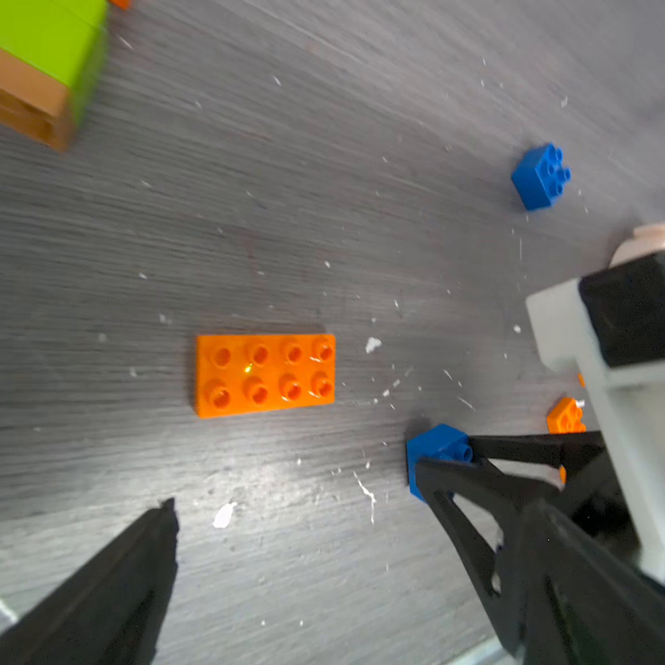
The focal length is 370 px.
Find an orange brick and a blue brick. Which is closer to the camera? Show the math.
Orange brick: at (257, 372), depth: about 16.1 cm
Blue brick: at (541, 176), depth: about 26.7 cm
Comparison: 16.1 < 26.7
Closer: orange brick
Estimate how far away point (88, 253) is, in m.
0.14
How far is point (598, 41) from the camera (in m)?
0.35
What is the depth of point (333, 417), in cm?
19.5
